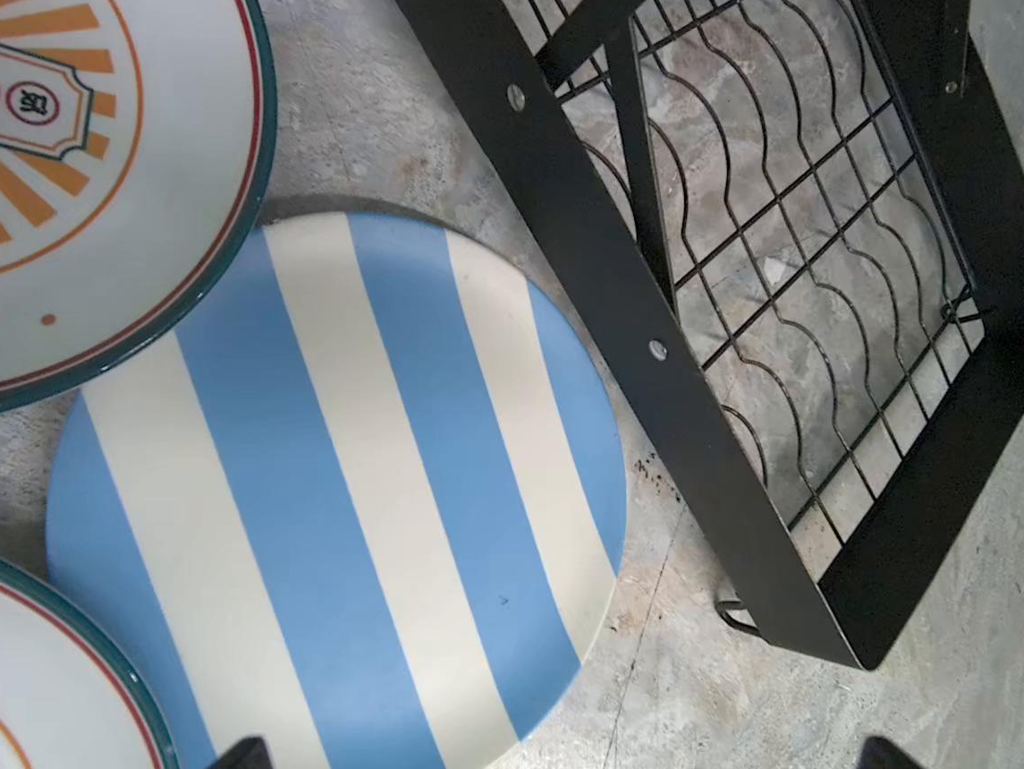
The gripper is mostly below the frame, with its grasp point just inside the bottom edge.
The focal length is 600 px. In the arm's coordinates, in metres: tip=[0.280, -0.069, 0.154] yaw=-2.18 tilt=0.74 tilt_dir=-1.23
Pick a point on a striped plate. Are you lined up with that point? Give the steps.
Striped plate: at (339, 491)
Where the gripper would land if it went straight down: (372, 610)
Offset right in the picture ~ -0.013 m
Offset up in the picture ~ 0.041 m
Picture right, in the arm's axes = (cos(yaw), sin(yaw)) = (cos(-2.18), sin(-2.18)) = (-0.572, -0.820)
Picture up, in the arm's axes = (-sin(yaw), cos(yaw)) = (0.820, -0.572)
Move = offset right * picture right + offset up * picture up = -0.013 * (-0.572, -0.820) + 0.041 * (0.820, -0.572) = (0.041, -0.013) m
New position = tip + move = (0.280, -0.069) + (0.041, -0.013) = (0.321, -0.082) m
Distance to move = sqrt(0.041**2 + (-0.013)**2) = 0.043 m
Lined up (within 0.02 m)? 0.043 >= 0.02, so no
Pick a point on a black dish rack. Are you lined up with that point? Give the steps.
Black dish rack: at (697, 39)
Where the gripper would land if it went straight down: (372, 610)
Offset right in the picture ~ 0.145 m
Offset up in the picture ~ 0.249 m
Picture right, in the arm's axes = (cos(yaw), sin(yaw)) = (cos(-2.18), sin(-2.18)) = (-0.572, -0.820)
Picture up, in the arm's axes = (-sin(yaw), cos(yaw)) = (0.820, -0.572)
Move = offset right * picture right + offset up * picture up = 0.145 * (-0.572, -0.820) + 0.249 * (0.820, -0.572) = (0.121, -0.261) m
New position = tip + move = (0.280, -0.069) + (0.121, -0.261) = (0.401, -0.330) m
Distance to move = sqrt(0.121**2 + (-0.261)**2) = 0.288 m
Lined up (within 0.02 m)? 0.288 >= 0.02, so no
